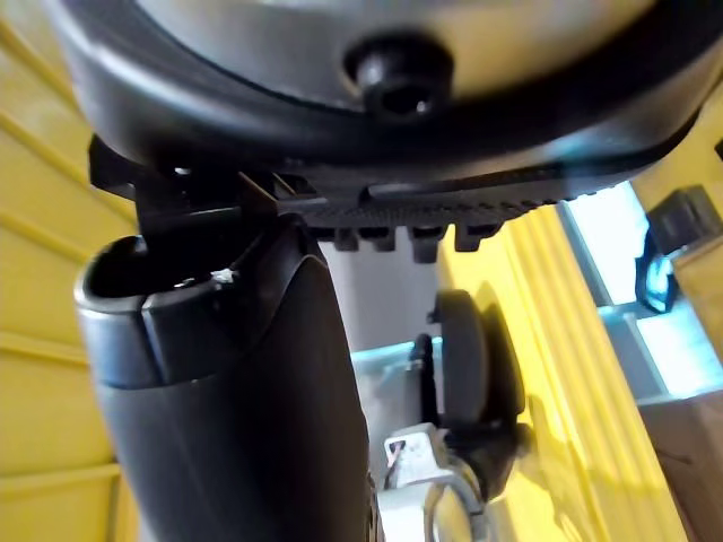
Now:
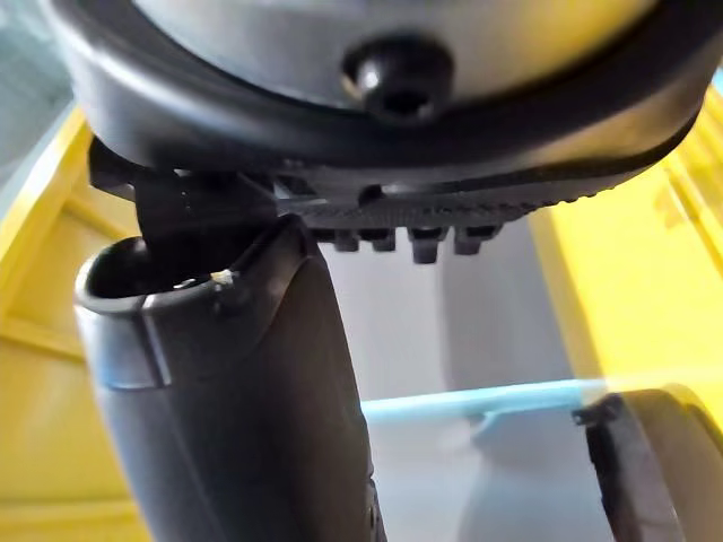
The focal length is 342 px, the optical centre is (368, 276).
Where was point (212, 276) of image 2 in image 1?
on the gripper
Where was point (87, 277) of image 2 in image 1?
on the gripper
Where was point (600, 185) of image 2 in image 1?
on the gripper
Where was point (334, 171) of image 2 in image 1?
on the gripper
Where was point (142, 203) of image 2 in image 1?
on the gripper
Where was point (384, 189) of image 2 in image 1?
on the gripper
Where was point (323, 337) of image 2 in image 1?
on the gripper
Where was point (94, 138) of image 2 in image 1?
on the gripper
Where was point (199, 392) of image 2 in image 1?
on the gripper
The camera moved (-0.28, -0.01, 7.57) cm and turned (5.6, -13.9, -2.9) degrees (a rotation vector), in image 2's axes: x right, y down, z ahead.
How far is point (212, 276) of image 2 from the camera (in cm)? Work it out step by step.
Match in image 1: it moves with the camera, so can't triangulate
Depth ≈ 5.5 cm
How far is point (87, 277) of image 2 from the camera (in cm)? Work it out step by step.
Match in image 1: it moves with the camera, so can't triangulate
Depth ≈ 6.2 cm
